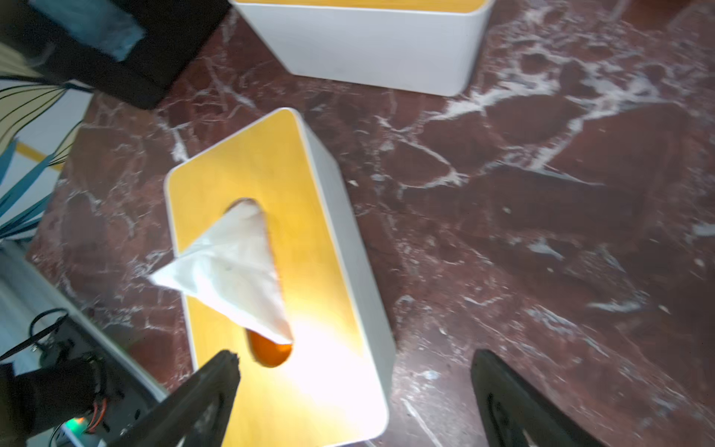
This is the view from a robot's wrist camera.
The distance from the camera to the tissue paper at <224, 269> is 15.2 cm.
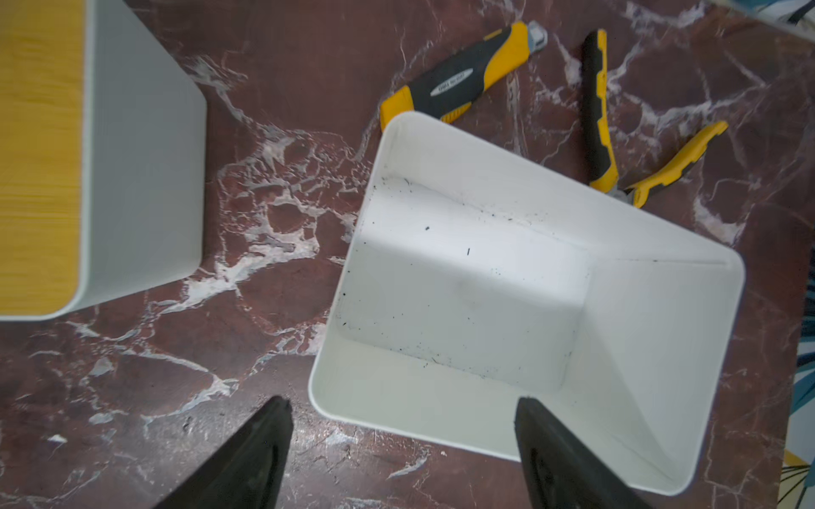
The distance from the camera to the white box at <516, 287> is 23.9 cm.
